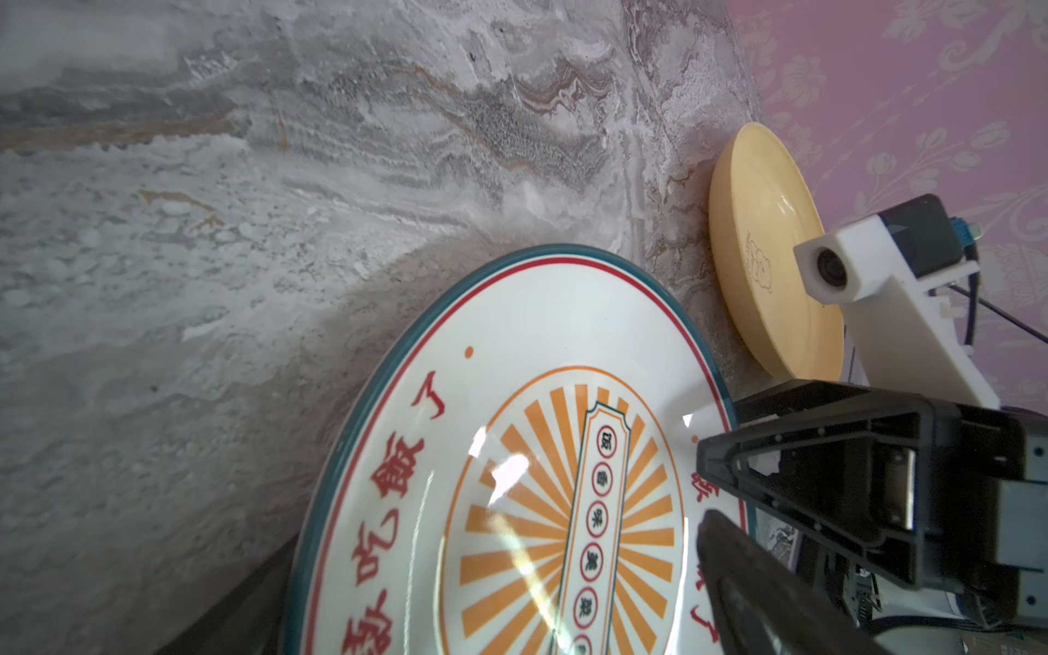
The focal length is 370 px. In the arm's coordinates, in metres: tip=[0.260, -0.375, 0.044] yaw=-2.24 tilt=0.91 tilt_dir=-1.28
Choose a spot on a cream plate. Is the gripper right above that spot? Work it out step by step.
Cream plate: pixel (511, 501)
Spot straight below the gripper: (471, 515)
Offset right in the picture ≈ 0.017 m
Offset up in the picture ≈ 0.002 m
Picture right, in the arm's axes = (cos(yaw), sin(yaw)) = (cos(-2.24), sin(-2.24)) = (-0.620, -0.784)
Picture up, in the arm's axes = (-sin(yaw), cos(yaw)) = (0.784, -0.620)
Move = offset right × picture right + offset up × picture up = 0.017 × (-0.620, -0.784) + 0.002 × (0.784, -0.620) = (-0.009, -0.015) m
New position = tip + move = (0.260, -0.375) + (-0.009, -0.015) = (0.251, -0.390) m
Distance to move = √((-0.009)² + (-0.015)²) = 0.017 m
Lined up (within 0.02 m)? 0.017 < 0.02, so yes
